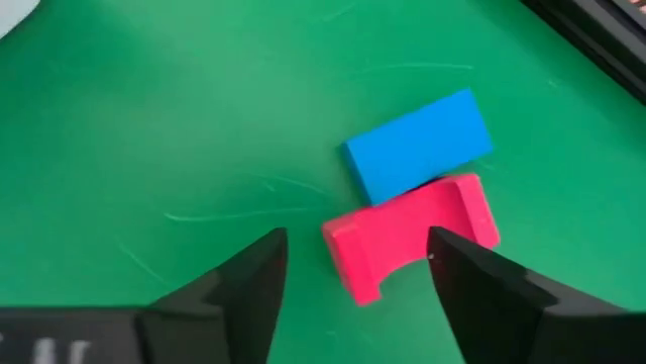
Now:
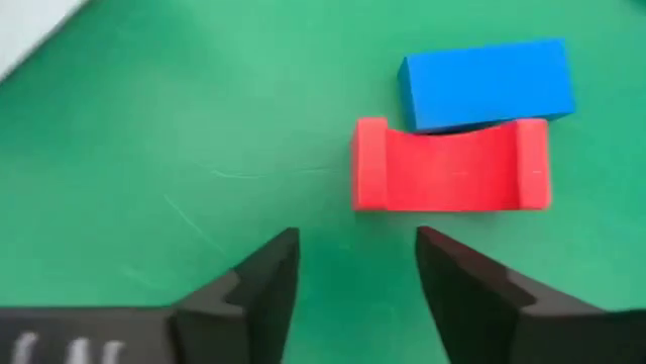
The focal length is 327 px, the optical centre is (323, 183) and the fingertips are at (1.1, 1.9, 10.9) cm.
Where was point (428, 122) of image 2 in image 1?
[381, 195]
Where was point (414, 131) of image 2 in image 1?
[372, 206]
